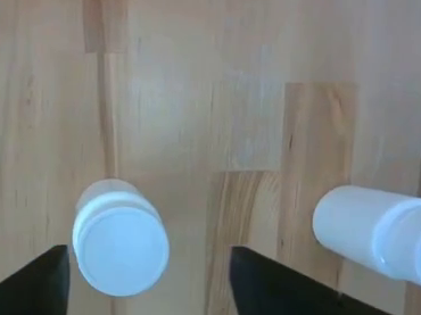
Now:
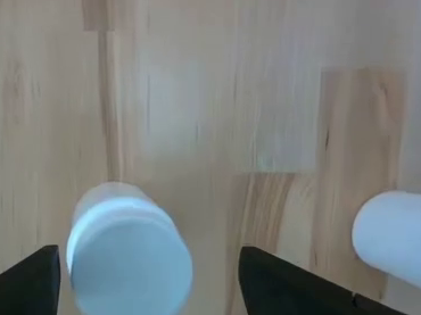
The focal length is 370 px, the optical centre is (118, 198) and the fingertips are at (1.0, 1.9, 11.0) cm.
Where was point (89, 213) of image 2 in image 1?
[89, 205]
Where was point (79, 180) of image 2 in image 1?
[81, 177]
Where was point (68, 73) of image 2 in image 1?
[72, 88]
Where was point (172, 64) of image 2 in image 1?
[159, 79]
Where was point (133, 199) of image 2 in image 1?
[126, 193]
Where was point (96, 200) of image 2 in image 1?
[95, 194]
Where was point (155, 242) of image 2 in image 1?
[142, 228]
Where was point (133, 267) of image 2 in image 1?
[125, 247]
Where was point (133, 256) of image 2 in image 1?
[125, 239]
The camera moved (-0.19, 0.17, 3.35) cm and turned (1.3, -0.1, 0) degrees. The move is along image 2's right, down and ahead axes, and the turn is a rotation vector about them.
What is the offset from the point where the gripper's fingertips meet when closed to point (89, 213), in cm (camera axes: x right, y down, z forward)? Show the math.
Same point in image 1: (89, 205)
Lens distortion: small
With the camera's turn undone = (89, 205) rotated by (-1.3, 0.1, 0) degrees = (90, 213)
Shift in x = 90 - 89 = 1 px, too small to triangulate
Depth ~ 12.2 cm
Right of the camera = (x - centre x) * depth / focal length = (89 - 118) * 12.2 / 370 = -1.0 cm
Down from the camera = (y - centre y) * depth / focal length = (213 - 198) * 12.2 / 370 = 0.5 cm
From the fingertips = (right, down, depth) - fingertips = (-1.0, 0.5, 12.2) - (1.0, 1.9, 11.0) = (-2.0, -1.4, 1.2) cm
Between the fingers? no
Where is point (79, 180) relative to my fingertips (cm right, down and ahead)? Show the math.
Same point in image 1: (81, 177)
Lens distortion: small
With the camera's turn undone = (81, 177) rotated by (-1.3, 0.1, 0) degrees = (82, 185)
Shift in y = 185 - 180 = 5 px, too small to triangulate
Depth ~ 17.1 cm
Right of the camera = (x - centre x) * depth / focal length = (79 - 118) * 17.1 / 370 = -1.8 cm
Down from the camera = (y - centre y) * depth / focal length = (180 - 198) * 17.1 / 370 = -0.8 cm
From the fingertips = (right, down, depth) - fingertips = (-1.8, -0.8, 17.1) - (1.0, 1.9, 11.0) = (-2.8, -2.7, 6.1) cm
Between the fingers? no
